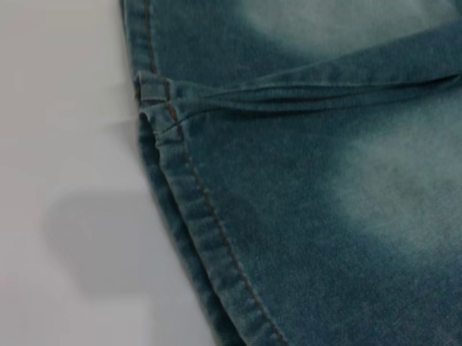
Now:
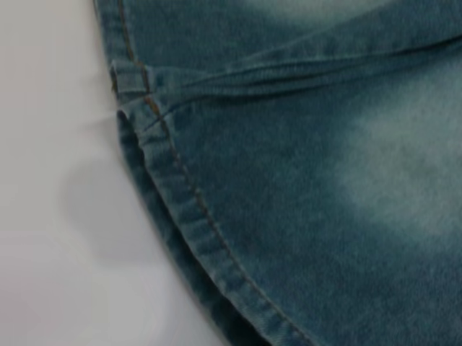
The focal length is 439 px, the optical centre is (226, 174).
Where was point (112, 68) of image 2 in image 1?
[138, 78]
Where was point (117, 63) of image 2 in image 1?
[142, 74]
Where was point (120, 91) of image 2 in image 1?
[142, 99]
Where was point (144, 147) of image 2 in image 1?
[160, 147]
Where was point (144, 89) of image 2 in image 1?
[165, 98]
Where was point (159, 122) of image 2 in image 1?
[176, 127]
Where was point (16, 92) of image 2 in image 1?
[48, 92]
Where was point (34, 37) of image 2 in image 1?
[67, 46]
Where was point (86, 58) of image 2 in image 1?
[113, 68]
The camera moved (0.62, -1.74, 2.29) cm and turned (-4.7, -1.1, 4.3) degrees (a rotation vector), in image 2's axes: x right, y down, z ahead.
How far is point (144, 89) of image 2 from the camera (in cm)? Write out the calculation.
Match in image 1: (165, 98)
Lens distortion: small
With the camera's turn undone = (165, 98) rotated by (4.7, 1.1, -4.3) degrees = (166, 65)
Shift in y = 65 - 89 = -24 px
Pixels from centre = 65 - 174 = -109 px
Depth = (focal length * move down - pixels from centre * move ahead) / shift = (439 * (-1.74) - (-109) * 2.29) / (-24) = (-763.86 - (-249.61)) / (-24) = -514.25 / (-24) = 21.4 cm
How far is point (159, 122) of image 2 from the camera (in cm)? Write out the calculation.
Match in image 1: (176, 127)
Lens distortion: small
With the camera's turn undone = (176, 127) rotated by (4.7, 1.1, -4.3) degrees = (179, 94)
Shift in y = 94 - 122 = -28 px
Pixels from centre = 94 - 174 = -80 px
Depth = (focal length * move down - pixels from centre * move ahead) / shift = (439 * (-1.74) - (-80) * 2.29) / (-28) = (-763.86 - (-183.2)) / (-28) = -580.66 / (-28) = 20.7 cm
